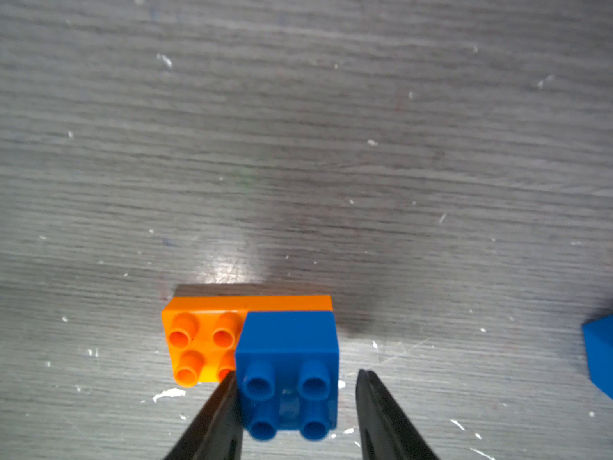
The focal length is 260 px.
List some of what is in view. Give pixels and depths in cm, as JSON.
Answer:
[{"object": "blue square brick", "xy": [289, 343], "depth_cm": 8.1}, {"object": "orange brick", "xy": [196, 338], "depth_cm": 9.9}]

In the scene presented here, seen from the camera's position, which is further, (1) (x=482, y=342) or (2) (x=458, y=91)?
(1) (x=482, y=342)

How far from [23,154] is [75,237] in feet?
0.096

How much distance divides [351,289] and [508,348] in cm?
7.2

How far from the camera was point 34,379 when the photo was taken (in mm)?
120

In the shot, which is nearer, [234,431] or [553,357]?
[234,431]

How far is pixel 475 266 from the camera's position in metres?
0.097

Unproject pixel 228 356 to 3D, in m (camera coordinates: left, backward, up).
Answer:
(0.029, -0.099, -0.045)

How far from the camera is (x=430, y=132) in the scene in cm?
8.4

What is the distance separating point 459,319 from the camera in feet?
0.342

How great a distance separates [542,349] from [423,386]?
50 millimetres

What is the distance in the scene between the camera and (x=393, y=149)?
86mm

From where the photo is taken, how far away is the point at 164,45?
0.080 metres

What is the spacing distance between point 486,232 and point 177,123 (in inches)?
4.41

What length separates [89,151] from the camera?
0.090 metres

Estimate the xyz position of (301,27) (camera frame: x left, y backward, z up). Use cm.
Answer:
(0.1, -7.7, 5.5)

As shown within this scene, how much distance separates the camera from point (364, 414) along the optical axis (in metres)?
0.088
